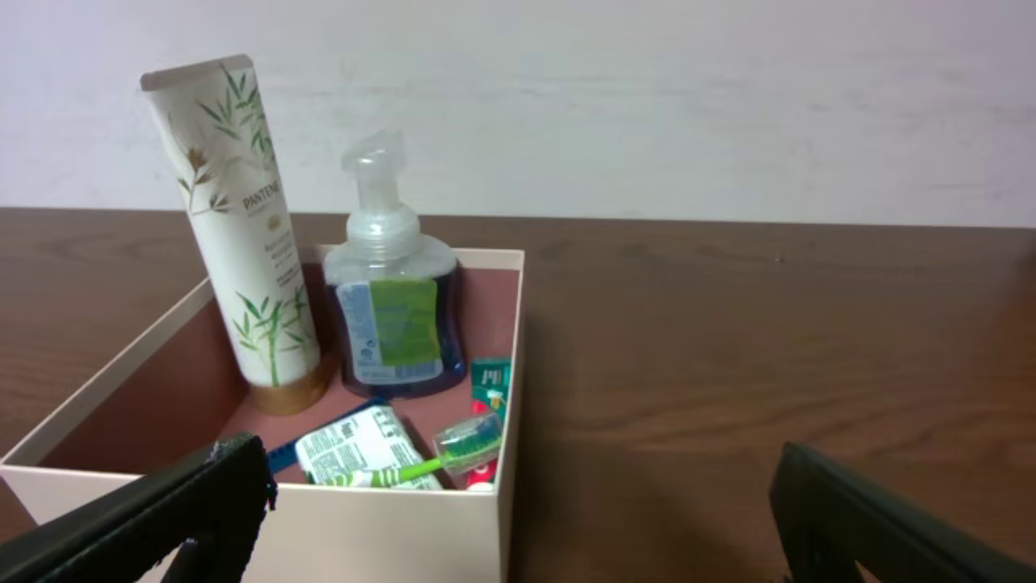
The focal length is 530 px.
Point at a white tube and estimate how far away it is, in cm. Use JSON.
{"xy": [240, 227], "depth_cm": 26.6}
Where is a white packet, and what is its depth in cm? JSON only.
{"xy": [358, 441], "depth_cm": 27.6}
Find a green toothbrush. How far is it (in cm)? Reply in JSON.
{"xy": [421, 468], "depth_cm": 25.4}
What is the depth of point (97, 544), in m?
0.061
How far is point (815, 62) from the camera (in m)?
0.506
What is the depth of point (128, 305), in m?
0.452
